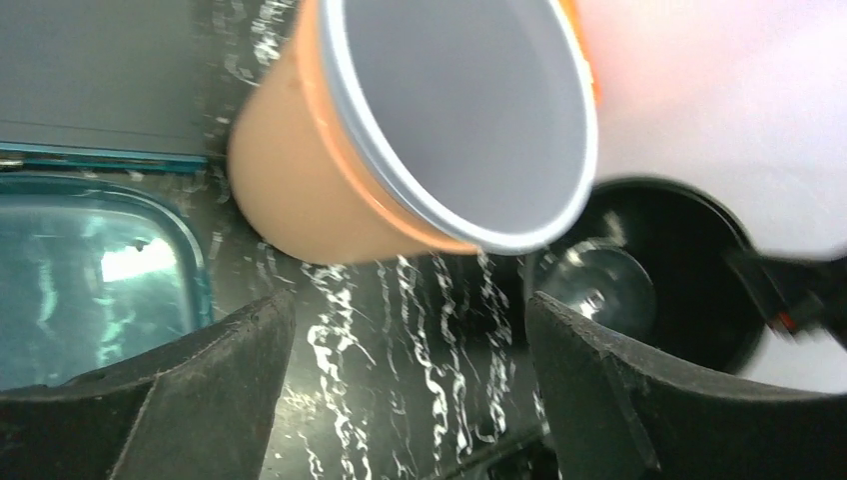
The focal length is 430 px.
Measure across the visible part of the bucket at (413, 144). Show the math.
Actual size ~ 30.5 cm
Opposite edges: (234, 132), (596, 132)
Size in the image = 596 - 234 = 362 px
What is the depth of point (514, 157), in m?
0.376
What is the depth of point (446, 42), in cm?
38.0
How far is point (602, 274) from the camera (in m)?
0.526
